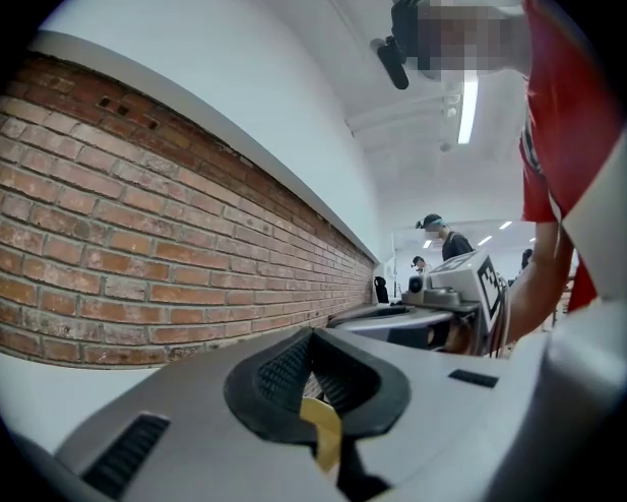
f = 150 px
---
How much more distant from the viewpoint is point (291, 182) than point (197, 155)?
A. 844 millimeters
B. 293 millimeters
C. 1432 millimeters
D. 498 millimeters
B.

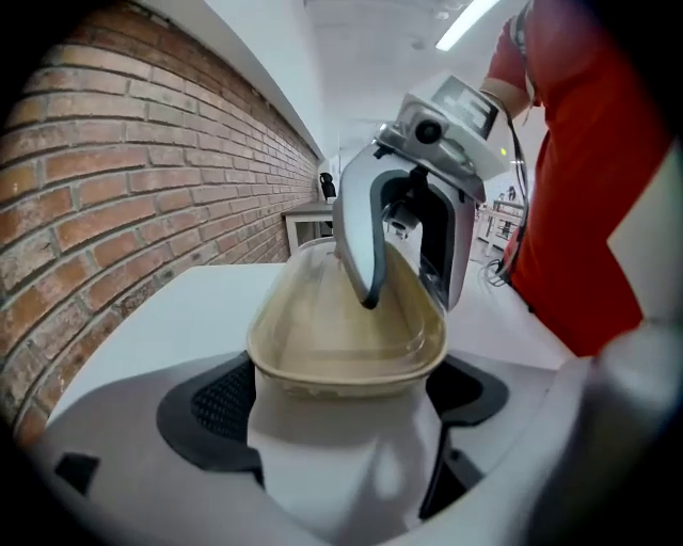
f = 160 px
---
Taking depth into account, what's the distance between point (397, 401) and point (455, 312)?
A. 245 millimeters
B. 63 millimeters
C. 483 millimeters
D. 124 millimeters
D.

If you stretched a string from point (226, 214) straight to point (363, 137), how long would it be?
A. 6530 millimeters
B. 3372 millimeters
B.

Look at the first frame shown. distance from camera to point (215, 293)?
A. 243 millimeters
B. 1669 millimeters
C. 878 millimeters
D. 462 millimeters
D.

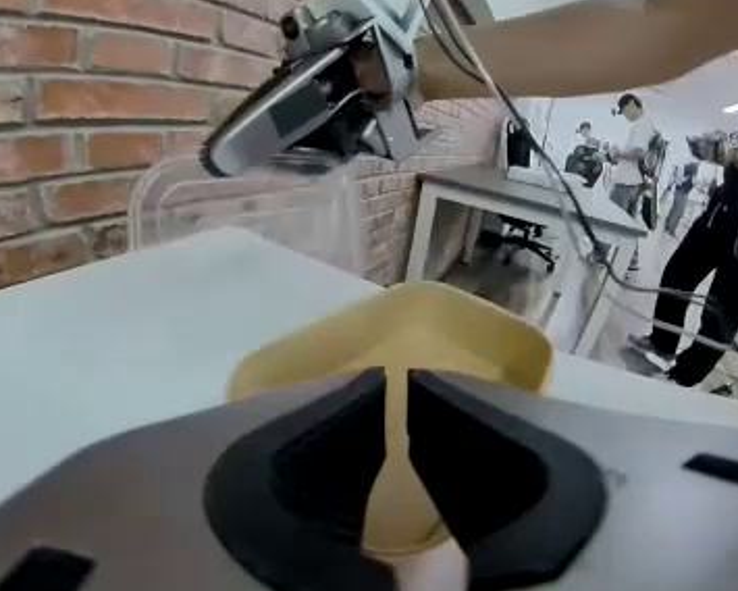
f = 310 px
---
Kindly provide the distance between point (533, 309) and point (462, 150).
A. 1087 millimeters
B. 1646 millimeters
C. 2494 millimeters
A.

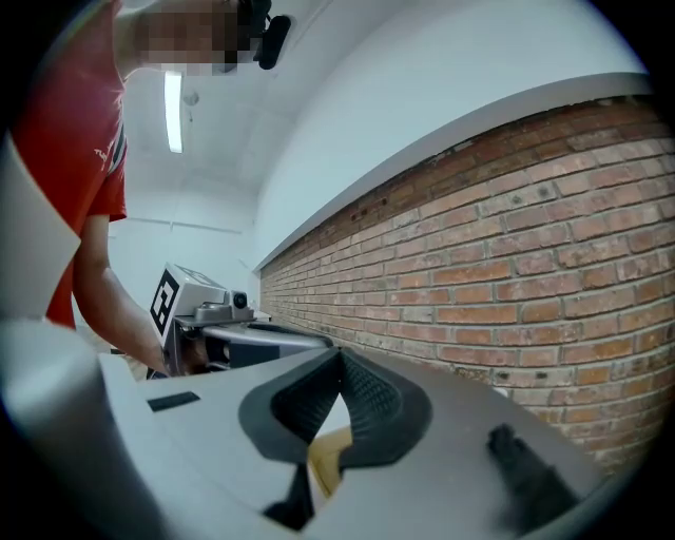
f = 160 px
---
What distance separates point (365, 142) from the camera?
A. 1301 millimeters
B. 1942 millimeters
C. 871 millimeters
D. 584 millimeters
D.

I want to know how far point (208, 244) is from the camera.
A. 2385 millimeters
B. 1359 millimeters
A.

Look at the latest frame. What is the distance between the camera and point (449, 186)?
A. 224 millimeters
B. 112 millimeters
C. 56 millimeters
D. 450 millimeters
D.

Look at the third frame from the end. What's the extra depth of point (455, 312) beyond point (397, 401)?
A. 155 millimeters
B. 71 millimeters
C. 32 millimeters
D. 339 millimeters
B.

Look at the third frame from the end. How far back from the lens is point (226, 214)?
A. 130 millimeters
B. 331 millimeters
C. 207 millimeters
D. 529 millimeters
D.

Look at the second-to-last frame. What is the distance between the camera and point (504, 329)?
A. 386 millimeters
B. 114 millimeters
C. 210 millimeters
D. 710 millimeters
C.

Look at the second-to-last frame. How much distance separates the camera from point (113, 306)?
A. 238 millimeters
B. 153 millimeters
A.

